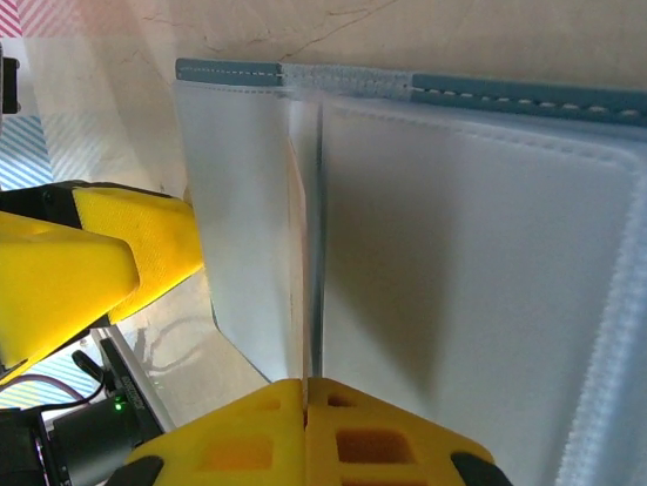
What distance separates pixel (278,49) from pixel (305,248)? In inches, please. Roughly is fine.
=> 2 inches.
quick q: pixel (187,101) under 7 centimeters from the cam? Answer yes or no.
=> No.
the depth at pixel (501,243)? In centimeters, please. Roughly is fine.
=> 7 centimeters.
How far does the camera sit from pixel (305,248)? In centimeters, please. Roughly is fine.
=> 10 centimeters.
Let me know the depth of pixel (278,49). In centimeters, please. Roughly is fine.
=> 11 centimeters.
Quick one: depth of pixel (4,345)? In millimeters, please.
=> 112 millimeters.
